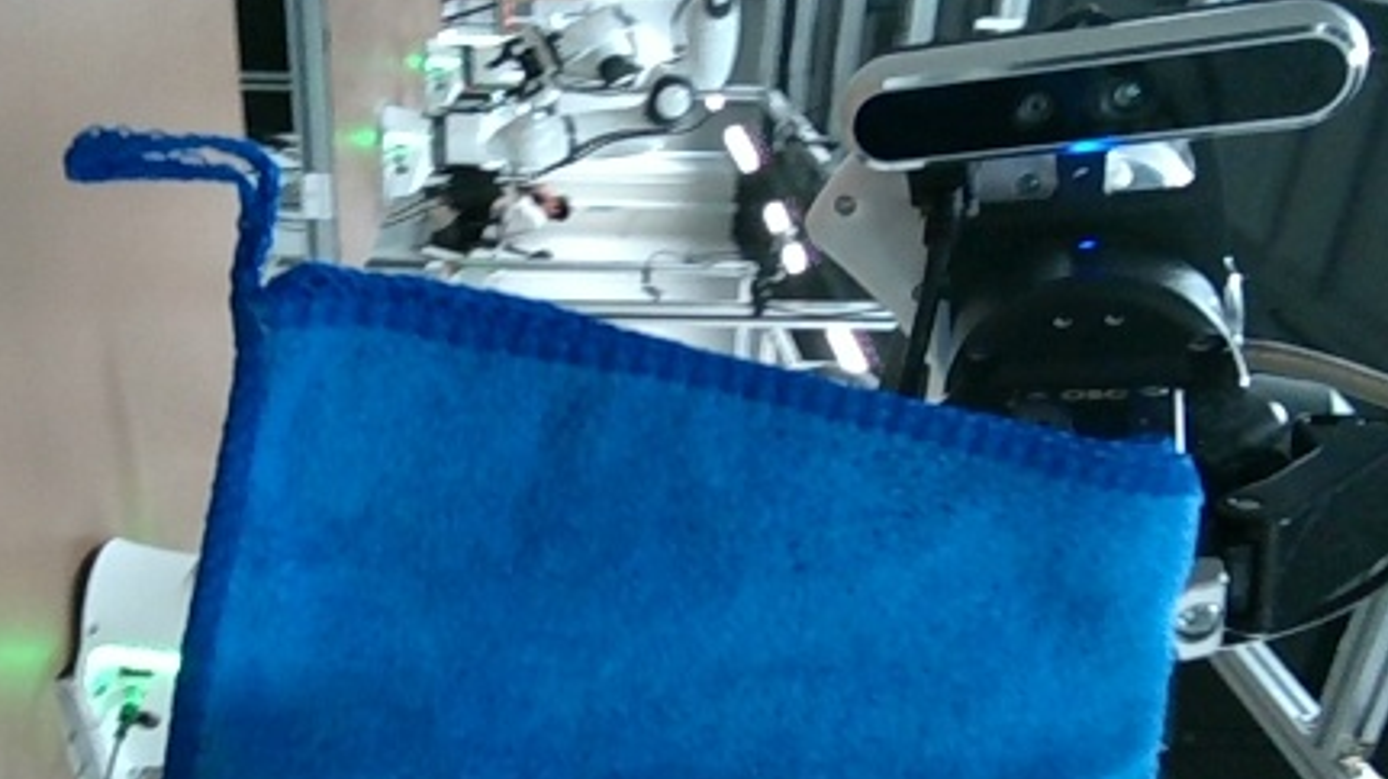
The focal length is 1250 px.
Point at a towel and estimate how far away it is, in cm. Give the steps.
Position in the image: (597, 635)
Opposite edges: (183, 675), (1172, 660)
Apparent size = sqrt((1172 - 183)^2 + (675 - 660)^2) = 989 px
Actual size: about 13.2 cm
Distance from the camera = focal length * actual size / apparent size = 1250 * 13.2 / 989 = 16.7 cm
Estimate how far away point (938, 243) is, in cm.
31.4
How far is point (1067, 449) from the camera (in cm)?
17.0
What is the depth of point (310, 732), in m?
0.152
